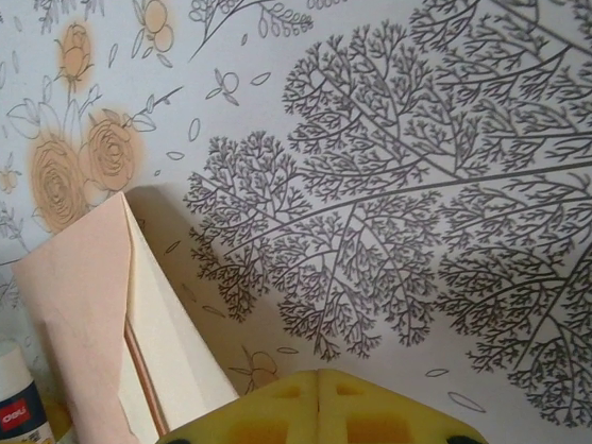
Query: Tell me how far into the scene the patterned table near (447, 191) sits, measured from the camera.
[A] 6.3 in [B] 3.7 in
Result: B
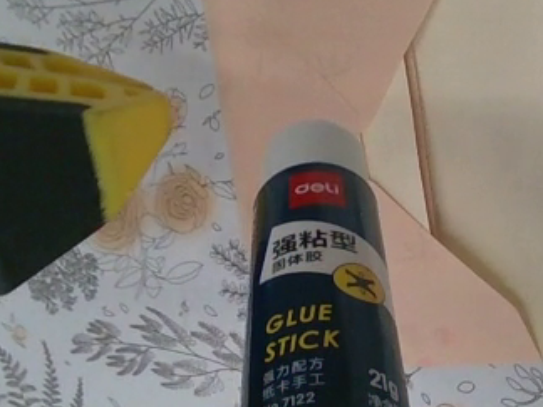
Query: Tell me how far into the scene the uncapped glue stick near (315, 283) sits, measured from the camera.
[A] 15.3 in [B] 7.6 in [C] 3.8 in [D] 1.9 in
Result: C
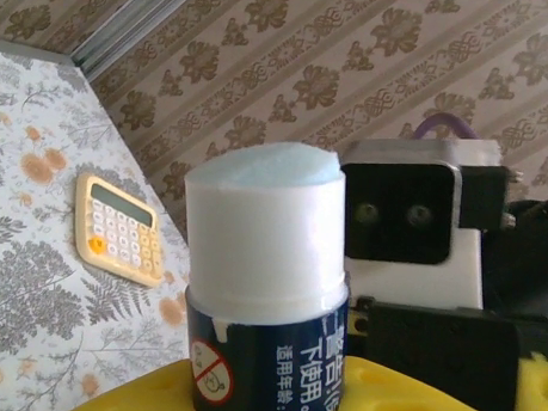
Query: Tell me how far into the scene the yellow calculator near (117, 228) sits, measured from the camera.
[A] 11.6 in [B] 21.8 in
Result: B
